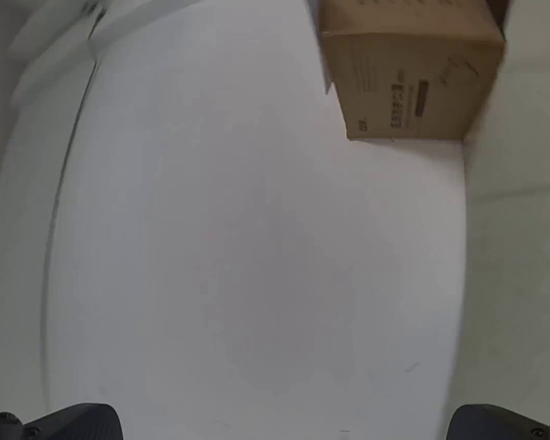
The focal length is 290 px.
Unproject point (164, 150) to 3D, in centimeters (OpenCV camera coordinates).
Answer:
(-61.1, -40.6, 155.1)

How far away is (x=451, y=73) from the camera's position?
2.186 ft

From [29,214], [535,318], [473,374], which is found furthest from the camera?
[29,214]

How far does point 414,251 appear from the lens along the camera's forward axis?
41.78 inches

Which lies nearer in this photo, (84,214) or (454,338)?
(454,338)

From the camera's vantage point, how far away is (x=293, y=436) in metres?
1.008

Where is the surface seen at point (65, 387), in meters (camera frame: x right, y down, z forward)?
(-1.521, 1.112, 1.485)

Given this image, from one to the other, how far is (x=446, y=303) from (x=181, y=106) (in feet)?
5.486

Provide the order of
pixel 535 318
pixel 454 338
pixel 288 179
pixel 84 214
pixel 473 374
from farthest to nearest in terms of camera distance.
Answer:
pixel 84 214 > pixel 288 179 > pixel 454 338 > pixel 473 374 > pixel 535 318

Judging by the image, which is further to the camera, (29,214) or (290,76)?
(29,214)

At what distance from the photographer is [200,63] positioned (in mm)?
1637

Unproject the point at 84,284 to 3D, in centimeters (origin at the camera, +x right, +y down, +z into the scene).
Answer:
(-120.8, 36.0, 156.5)

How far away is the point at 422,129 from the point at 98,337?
1.962 metres

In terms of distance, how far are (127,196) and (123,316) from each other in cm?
68.1

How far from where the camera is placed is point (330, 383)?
102.7cm

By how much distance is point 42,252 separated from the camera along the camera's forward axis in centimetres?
179.5

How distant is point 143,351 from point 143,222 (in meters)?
0.692

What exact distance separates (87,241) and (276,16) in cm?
181.6

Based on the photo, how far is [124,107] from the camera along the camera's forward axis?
5.817ft

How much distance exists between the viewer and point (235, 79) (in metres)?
1.517

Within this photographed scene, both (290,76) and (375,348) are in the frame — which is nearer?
(375,348)

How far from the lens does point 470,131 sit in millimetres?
875

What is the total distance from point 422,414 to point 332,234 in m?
0.836
